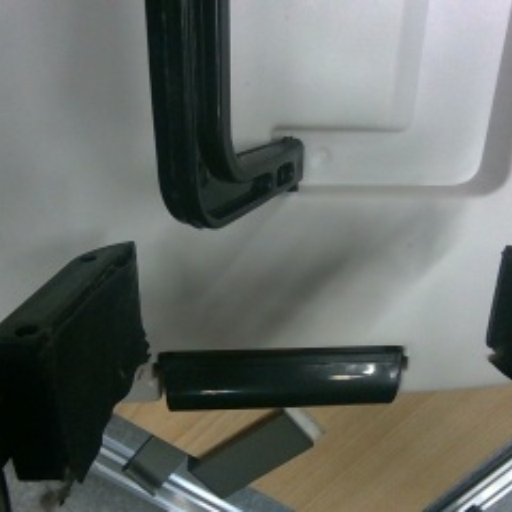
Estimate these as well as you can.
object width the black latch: 1.6cm
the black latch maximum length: 6.6cm
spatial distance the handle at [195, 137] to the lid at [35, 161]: 5.8cm
